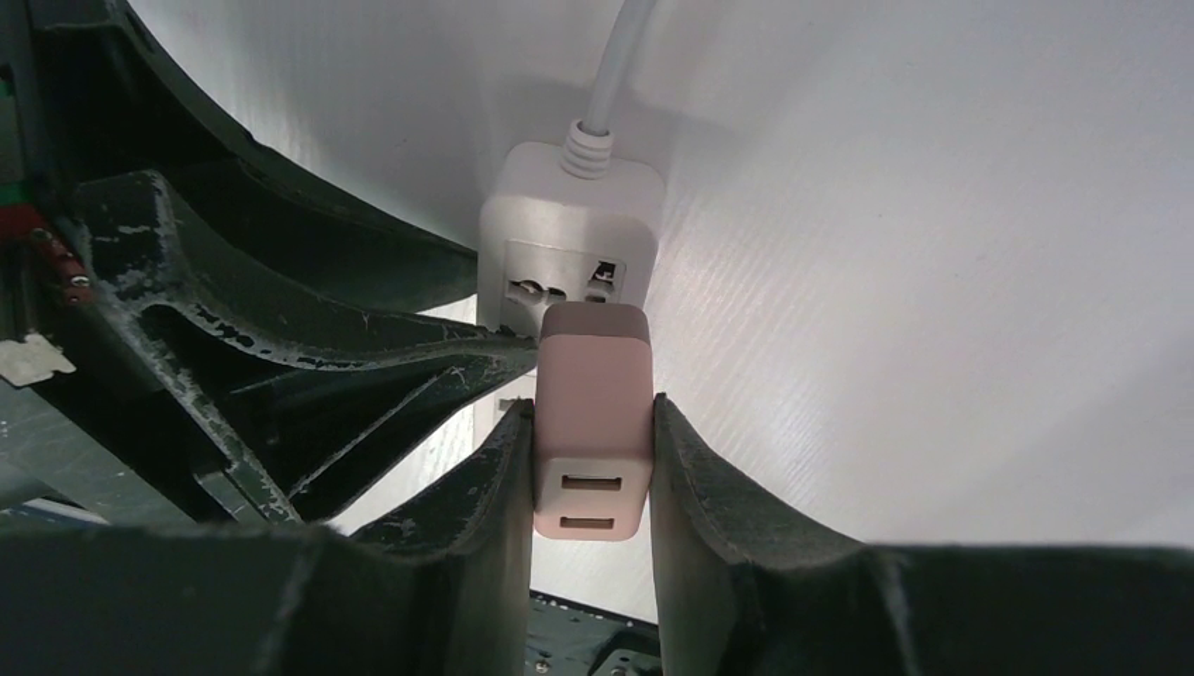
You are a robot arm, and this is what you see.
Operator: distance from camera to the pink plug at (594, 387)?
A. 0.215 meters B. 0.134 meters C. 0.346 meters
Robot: B.
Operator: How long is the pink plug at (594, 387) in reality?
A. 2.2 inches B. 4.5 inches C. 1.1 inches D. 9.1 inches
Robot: A.
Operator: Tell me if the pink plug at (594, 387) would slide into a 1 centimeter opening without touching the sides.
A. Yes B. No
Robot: B.
